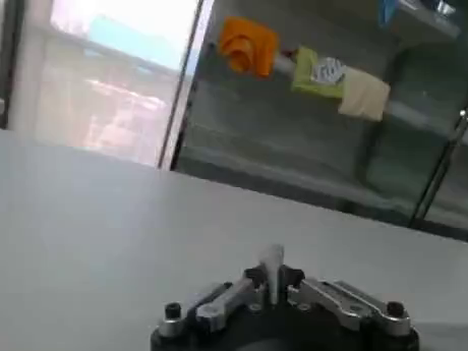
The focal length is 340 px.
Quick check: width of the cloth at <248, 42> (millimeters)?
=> The cloth at <248, 42>: about 175 mm.
